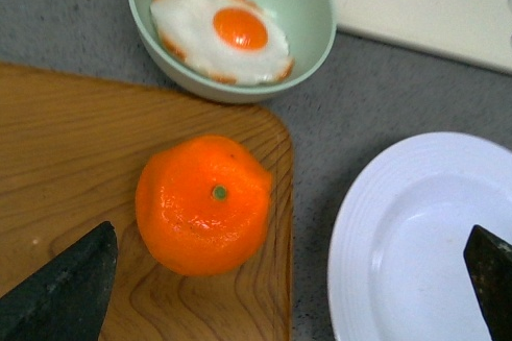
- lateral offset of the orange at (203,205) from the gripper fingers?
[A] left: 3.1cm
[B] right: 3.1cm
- [A] left: 3.1cm
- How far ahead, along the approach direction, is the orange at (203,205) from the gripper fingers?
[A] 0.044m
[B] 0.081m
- [B] 0.081m
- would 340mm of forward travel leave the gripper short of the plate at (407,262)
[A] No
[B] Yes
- [A] No
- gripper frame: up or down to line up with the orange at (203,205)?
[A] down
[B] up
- [A] down
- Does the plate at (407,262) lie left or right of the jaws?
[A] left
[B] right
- [B] right
